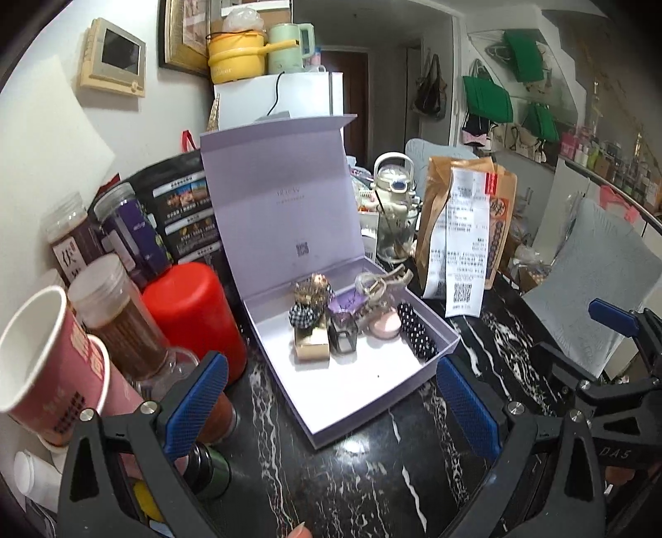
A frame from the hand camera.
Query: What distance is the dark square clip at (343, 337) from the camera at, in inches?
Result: 12.9 inches
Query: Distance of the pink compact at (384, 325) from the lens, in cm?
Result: 35.8 centimetres
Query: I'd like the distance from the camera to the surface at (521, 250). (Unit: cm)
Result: 136.2 centimetres
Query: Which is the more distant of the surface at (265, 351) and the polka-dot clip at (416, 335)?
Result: The polka-dot clip at (416, 335)
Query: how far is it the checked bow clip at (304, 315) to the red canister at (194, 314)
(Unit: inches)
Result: 5.3 inches
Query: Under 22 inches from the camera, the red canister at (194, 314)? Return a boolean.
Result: True
